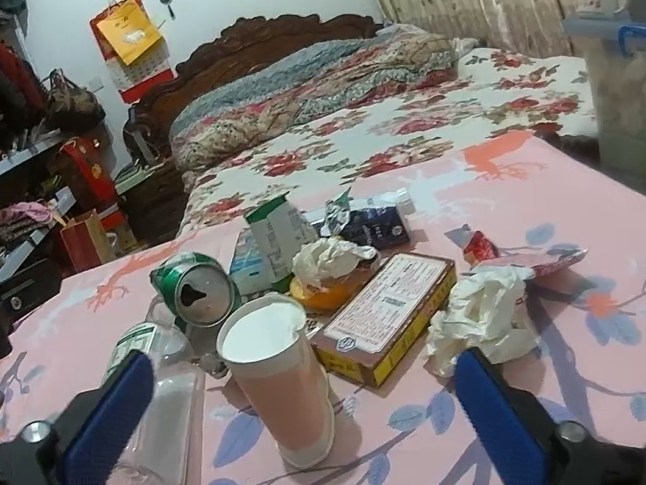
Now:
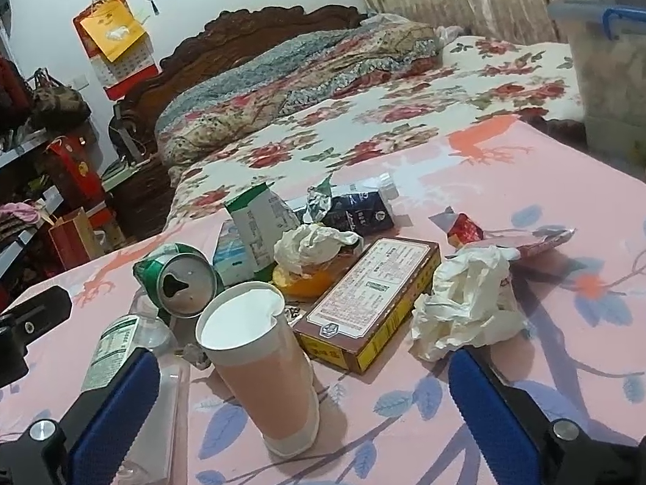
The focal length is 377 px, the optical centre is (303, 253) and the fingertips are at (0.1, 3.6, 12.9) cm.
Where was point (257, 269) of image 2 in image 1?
[274, 280]
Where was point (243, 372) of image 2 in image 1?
[261, 383]
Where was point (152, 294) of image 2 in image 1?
[169, 303]
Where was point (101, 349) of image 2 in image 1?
[117, 355]
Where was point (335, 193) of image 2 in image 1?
[353, 207]
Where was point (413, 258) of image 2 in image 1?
[430, 275]
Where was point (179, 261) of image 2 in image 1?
[197, 271]
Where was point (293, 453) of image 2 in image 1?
[308, 464]
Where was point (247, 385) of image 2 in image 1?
[264, 396]
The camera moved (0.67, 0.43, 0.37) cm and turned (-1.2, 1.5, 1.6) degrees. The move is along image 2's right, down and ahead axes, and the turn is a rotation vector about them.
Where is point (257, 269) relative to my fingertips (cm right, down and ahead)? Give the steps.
Match in image 1: (274, 280)
Lens distortion: small
With the camera's turn undone = (274, 280) rotated by (1.2, -1.5, -1.6) degrees = (265, 273)
Shift in x = 265 - 257 = 8 px, too small to triangulate
Depth by eye: about 35.5 cm
Right of the camera = (x - centre x) * depth / focal length = (257 - 303) * 35.5 / 377 = -4.3 cm
Down from the camera = (y - centre y) * depth / focal length = (269 - 253) * 35.5 / 377 = 1.5 cm
Offset = (right, down, depth) - fingertips = (-4.3, 1.5, 35.5) - (0.1, 3.6, 12.9) = (-4.4, -2.1, 22.6) cm
Would the fingertips close on that exact spot? no
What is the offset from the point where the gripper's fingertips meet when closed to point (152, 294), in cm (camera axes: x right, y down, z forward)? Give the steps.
Match in image 1: (169, 303)
Lens distortion: small
With the camera's turn undone = (169, 303) rotated by (1.2, -1.5, -1.6) degrees = (160, 299)
Shift in x = 160 - 152 = 8 px, too small to triangulate
Depth by eye: about 30.2 cm
Right of the camera: about -12.9 cm
Down from the camera: about 3.5 cm
Offset = (right, down, depth) - fingertips = (-12.9, 3.5, 30.2) - (0.1, 3.6, 12.9) = (-13.0, -0.1, 17.3) cm
Would the fingertips close on that exact spot? no
